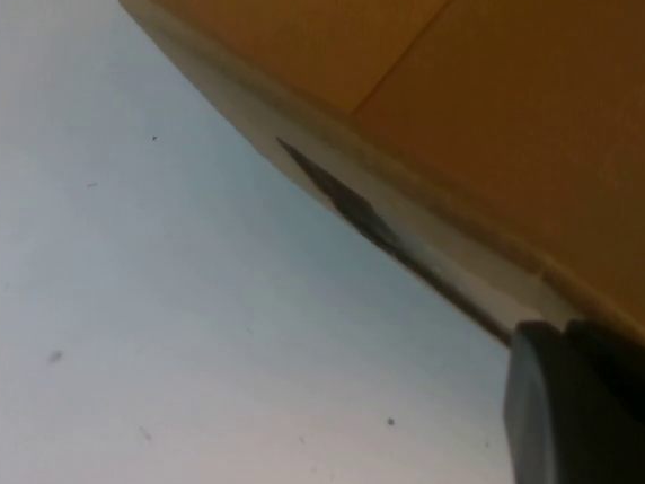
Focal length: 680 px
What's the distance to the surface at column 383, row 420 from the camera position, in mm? 350 mm
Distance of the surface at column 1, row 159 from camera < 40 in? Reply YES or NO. YES
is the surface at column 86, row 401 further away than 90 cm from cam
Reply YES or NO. NO
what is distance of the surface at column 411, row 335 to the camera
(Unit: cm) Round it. 37 cm
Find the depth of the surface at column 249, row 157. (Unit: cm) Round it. 44 cm
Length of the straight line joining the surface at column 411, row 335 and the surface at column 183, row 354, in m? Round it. 0.13 m
